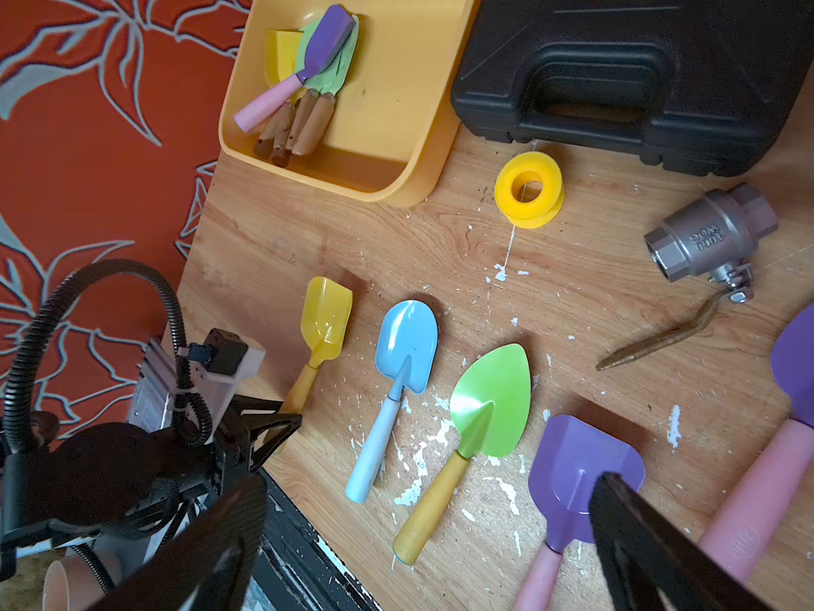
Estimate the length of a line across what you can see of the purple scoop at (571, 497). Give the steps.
Real size ≈ 9.9 cm
Endpoints: (548, 546), (604, 433)
Apparent size = sqrt((604 - 548)^2 + (546 - 433)^2) = 126 px
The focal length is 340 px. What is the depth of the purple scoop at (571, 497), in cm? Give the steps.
Depth = focal length * real size / apparent size = 340 * 9.9 / 126 = 26.7 cm
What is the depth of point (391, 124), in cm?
41.7
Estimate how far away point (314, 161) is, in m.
0.480
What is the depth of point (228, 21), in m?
0.594
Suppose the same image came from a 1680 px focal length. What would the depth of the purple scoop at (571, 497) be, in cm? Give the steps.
Depth = focal length * real size / apparent size = 1680 * 9.9 / 126 = 132.0 cm
